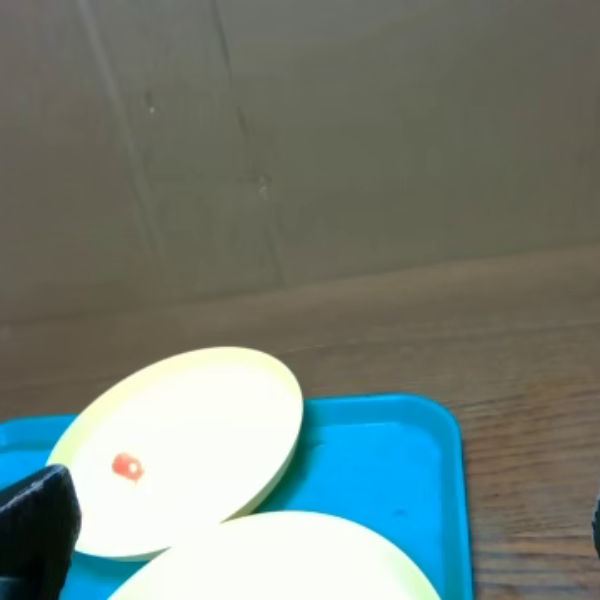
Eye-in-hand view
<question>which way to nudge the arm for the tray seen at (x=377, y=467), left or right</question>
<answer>Right.</answer>
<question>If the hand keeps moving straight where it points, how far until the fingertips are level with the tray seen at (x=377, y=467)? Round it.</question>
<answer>Approx. 8 inches.</answer>
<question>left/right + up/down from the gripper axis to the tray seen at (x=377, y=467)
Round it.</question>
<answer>Right by 1 inch / down by 7 inches.</answer>
